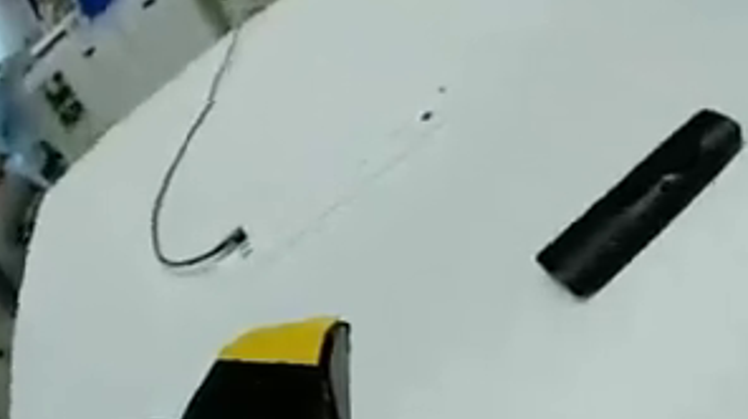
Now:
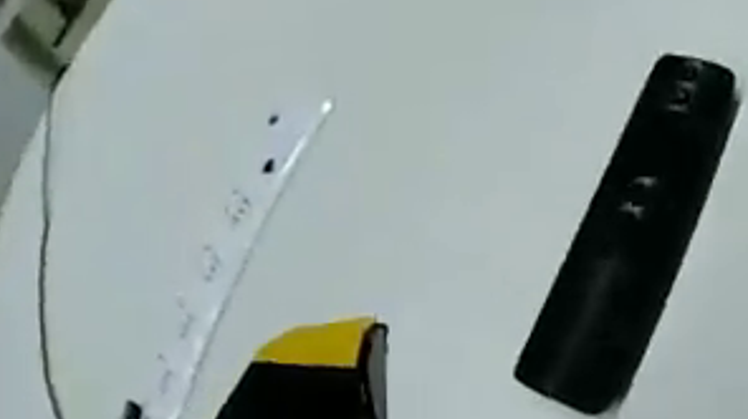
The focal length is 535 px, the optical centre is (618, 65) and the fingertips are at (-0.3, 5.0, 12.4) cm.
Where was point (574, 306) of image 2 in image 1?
[594, 229]
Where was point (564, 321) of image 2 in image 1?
[584, 236]
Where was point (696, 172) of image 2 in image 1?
[695, 182]
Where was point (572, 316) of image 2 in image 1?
[591, 234]
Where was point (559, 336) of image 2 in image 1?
[577, 244]
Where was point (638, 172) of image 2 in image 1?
[664, 170]
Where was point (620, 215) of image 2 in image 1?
[644, 189]
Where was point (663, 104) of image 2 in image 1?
[696, 138]
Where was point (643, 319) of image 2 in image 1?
[631, 250]
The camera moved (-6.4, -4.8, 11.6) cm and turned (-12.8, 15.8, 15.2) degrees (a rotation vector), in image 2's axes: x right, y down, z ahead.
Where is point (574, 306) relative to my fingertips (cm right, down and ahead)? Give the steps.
In image 1: (594, 229)
Lens distortion: significant, but it mostly cancels in the depth
Corrected for the turn = (594, 229) rotated by (12.8, -15.8, -15.2) degrees = (475, 129)
Disparity in y = 129 - 306 = -177 px
Pixels from centre = 129 - 65 = 64 px
Depth = (focal length × move down - pixels from centre × move ahead) / disparity = (535 × (-4.8) - 64 × 11.6) / (-177) = (-2568 - 742.4) / (-177) = -3310.4 / (-177) = 18.7 cm
Right of the camera ≈ -1.7 cm
Down from the camera ≈ 9.1 cm
From the fingertips = (right, down, depth) - fingertips = (-1.7, 9.1, 18.7) - (-0.3, 5.0, 12.4) = (-1.4, 4.1, 6.3) cm
If I closed now, would that point be between the fingertips? no
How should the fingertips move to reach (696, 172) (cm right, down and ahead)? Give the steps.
In image 1: (695, 182)
Lens distortion: small
Corrected for the turn = (695, 182) rotated by (12.8, -15.8, -15.2) degrees = (559, 57)
Disparity in x = 559 - 696 = -137 px
Pixels from centre = 559 - 618 = -59 px
Depth = (focal length × move right - pixels from centre × move ahead) / disparity = (535 × (-6.4) - (-59) × 11.6) / (-137) = (-3424 - (-684.4)) / (-137) = -2739.6 / (-137) = 20.0 cm
Right of the camera = (x - centre x) × depth / focal length = (696 - 618) × 20.0 / 535 = 2.9 cm
Down from the camera = (y - centre y) × depth / focal length = (172 - 65) × 20.0 / 535 = 4.0 cm
From the fingertips = (right, down, depth) - fingertips = (2.9, 4.0, 20.0) - (-0.3, 5.0, 12.4) = (3.2, -1.0, 7.6) cm
If I closed now, would that point be between the fingertips? no
